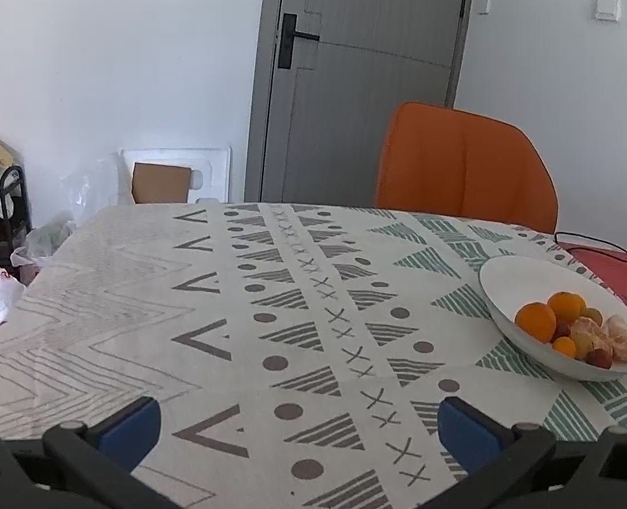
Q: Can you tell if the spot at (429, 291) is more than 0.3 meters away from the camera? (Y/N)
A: Y
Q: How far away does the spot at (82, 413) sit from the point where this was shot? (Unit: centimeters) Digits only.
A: 22.2
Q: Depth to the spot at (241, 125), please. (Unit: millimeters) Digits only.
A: 1669
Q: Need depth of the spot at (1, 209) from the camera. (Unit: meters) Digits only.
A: 1.350
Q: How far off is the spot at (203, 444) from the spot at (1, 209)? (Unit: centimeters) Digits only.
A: 165.8
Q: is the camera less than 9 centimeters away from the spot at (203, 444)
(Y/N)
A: N
